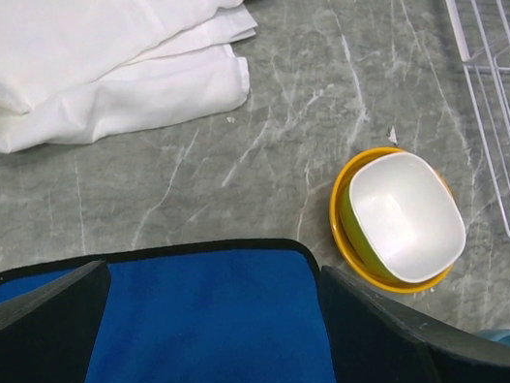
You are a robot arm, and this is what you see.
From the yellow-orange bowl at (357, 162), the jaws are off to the left as seen in the photo.
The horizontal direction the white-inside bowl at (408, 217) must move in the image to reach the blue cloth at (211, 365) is left.
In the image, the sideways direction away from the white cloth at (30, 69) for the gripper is right.
